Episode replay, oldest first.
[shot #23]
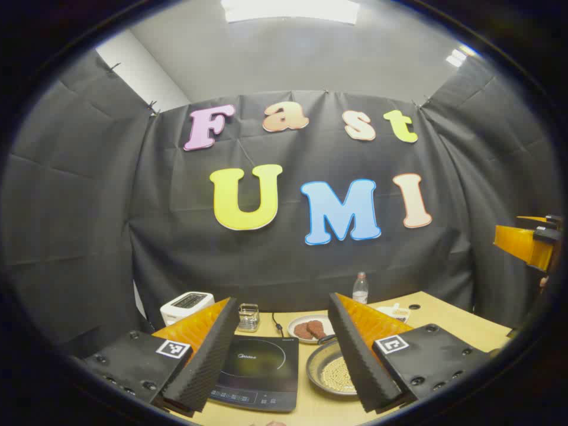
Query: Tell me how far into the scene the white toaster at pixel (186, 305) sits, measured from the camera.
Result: The distance between the lens and the white toaster at pixel (186, 305) is 20.3 in.
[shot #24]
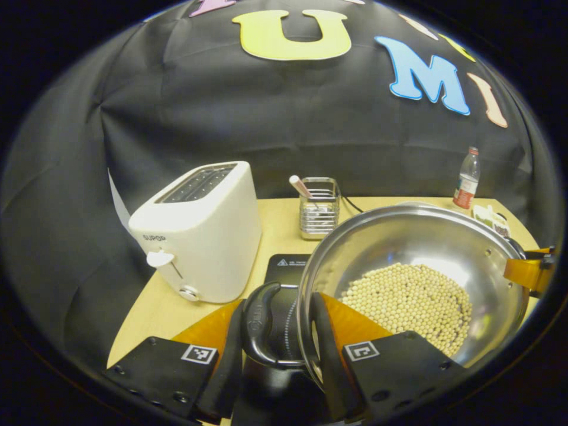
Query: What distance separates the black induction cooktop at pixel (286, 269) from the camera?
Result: Along the camera's viewing axis, the black induction cooktop at pixel (286, 269) is 9.7 in out.
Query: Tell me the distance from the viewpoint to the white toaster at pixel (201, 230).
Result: The estimated depth of the white toaster at pixel (201, 230) from the camera is 7.1 in.
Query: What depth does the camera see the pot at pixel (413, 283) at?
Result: The depth at the pot at pixel (413, 283) is 7.2 in.
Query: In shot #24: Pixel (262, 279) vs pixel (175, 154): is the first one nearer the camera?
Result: yes
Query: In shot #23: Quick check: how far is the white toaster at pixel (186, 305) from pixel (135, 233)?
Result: The white toaster at pixel (186, 305) and pixel (135, 233) sit about 25.9 in from each other.
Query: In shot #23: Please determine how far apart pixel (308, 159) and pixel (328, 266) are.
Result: The Euclidean distance from pixel (308, 159) to pixel (328, 266) measures 24.2 in.
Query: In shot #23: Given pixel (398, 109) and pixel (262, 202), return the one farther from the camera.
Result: Between pixel (398, 109) and pixel (262, 202), the more distant from the lens is pixel (398, 109).
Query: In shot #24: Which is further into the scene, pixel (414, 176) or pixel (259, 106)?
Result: Between pixel (414, 176) and pixel (259, 106), the one lying at greater depth is pixel (414, 176).
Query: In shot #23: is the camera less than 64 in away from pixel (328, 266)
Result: yes
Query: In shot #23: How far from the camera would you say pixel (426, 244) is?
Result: The distance from the camera to pixel (426, 244) is 31.4 in.
